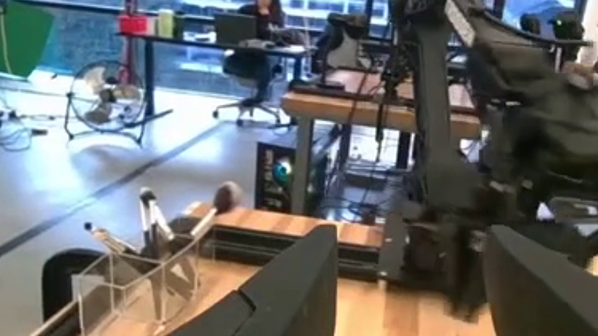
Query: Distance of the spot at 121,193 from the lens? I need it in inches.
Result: About 125.1 inches.
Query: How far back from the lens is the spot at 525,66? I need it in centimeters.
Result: About 45.9 centimeters.
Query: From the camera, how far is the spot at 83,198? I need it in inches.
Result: About 120.8 inches.
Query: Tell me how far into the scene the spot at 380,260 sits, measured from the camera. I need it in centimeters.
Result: About 71.1 centimeters.
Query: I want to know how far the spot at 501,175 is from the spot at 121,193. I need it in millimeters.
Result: About 2977 millimeters.
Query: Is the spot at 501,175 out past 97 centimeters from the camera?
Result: No.
